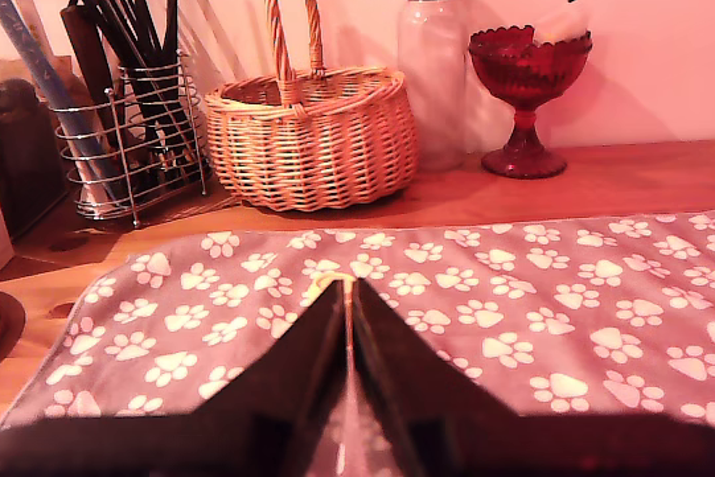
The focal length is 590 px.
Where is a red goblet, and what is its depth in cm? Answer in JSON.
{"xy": [522, 73], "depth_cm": 61.1}
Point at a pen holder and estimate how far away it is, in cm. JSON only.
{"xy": [147, 123], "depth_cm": 62.6}
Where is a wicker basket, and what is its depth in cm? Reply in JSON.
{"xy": [320, 139], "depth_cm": 55.5}
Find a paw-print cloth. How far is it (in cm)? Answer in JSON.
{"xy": [602, 312], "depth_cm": 42.0}
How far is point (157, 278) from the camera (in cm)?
49.6
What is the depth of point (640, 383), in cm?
35.3
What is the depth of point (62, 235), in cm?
61.8
